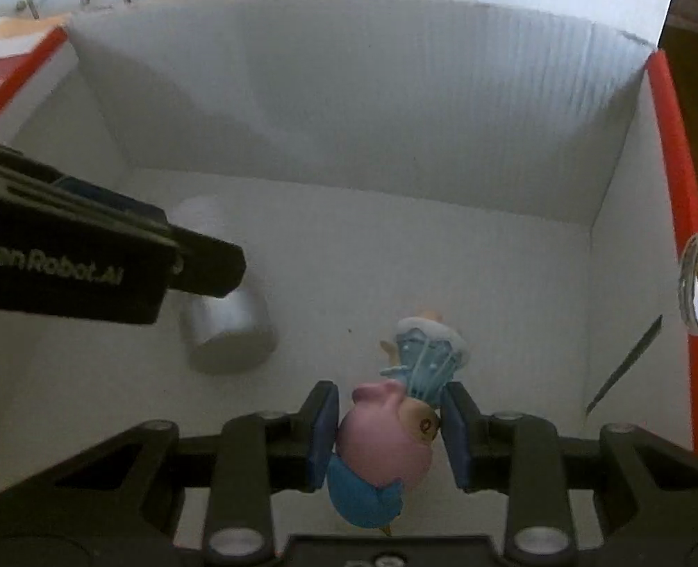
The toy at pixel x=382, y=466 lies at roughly 12.6 cm from the camera.
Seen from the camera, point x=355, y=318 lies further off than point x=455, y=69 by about 3.2 cm.
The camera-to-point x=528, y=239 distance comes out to 23.7 cm.
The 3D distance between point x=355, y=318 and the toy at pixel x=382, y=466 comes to 10.4 cm.
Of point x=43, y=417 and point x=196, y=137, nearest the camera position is point x=43, y=417.
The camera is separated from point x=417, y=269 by 23.6 cm.
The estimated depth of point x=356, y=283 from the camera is 23.5 cm.
